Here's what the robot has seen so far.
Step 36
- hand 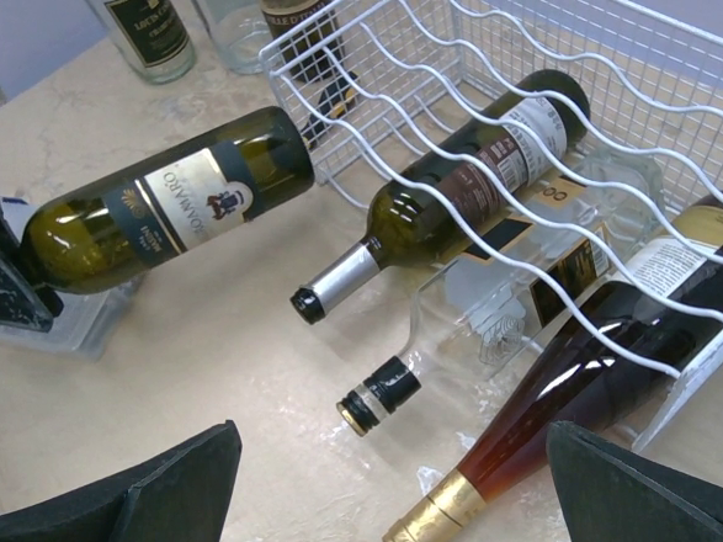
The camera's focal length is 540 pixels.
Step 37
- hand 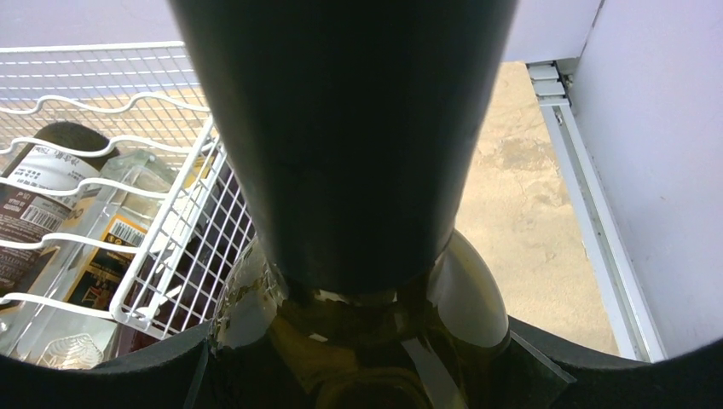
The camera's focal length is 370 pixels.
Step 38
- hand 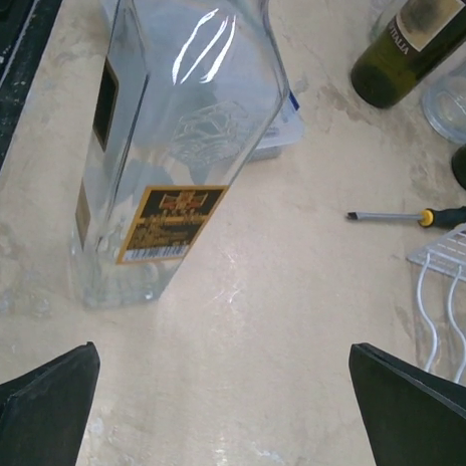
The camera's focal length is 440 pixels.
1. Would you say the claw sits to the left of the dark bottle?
yep
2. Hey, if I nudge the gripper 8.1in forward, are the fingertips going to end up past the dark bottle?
nope
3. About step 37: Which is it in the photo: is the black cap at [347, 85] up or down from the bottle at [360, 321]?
up
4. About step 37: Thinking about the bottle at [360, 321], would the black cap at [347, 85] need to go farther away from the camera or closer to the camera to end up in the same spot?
farther
